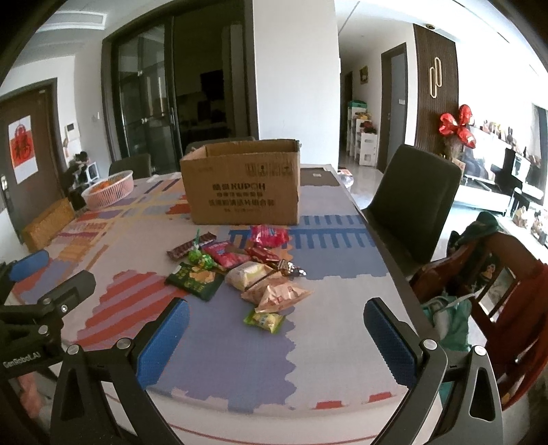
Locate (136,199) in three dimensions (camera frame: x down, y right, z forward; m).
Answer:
(-0.133, -0.510, 0.633)

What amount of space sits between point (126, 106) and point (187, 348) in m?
2.27

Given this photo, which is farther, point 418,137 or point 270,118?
point 418,137

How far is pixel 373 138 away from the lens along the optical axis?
10.119ft

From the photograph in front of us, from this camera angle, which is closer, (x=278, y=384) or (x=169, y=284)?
(x=278, y=384)

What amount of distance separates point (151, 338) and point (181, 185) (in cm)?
72.9

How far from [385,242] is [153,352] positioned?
2.689 feet

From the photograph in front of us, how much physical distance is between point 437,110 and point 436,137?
34.5 cm

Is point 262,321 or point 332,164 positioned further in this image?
point 332,164

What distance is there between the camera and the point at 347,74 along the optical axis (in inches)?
136.55

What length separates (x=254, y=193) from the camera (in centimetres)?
39.1

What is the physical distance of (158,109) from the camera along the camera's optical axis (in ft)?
4.67

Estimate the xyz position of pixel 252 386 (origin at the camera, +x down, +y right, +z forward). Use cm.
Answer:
(15.3, -2.5, 17.4)

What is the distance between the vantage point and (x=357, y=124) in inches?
129.96

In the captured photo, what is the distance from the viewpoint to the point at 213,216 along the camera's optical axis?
43.0 cm

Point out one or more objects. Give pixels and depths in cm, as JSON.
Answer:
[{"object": "small yellow-green crinkled snack packet", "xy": [264, 320], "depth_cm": 23.2}]

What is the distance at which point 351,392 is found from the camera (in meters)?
0.16

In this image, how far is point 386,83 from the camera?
2435mm
